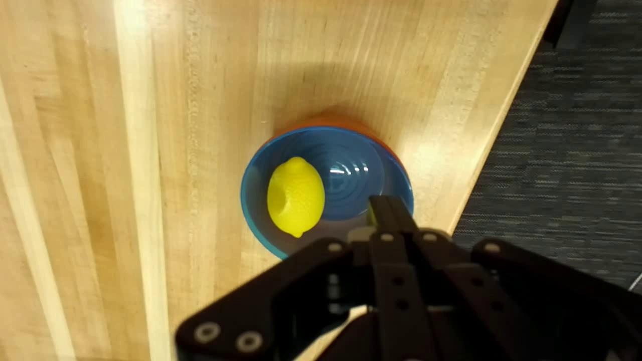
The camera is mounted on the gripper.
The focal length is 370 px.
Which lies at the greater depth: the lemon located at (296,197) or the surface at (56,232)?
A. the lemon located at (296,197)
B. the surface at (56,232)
B
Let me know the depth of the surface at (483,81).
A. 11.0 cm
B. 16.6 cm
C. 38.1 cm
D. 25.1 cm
D
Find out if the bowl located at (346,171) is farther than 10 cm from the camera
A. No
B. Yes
B
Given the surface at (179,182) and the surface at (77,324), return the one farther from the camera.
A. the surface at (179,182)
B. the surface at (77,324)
B
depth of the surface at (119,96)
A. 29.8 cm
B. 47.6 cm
A
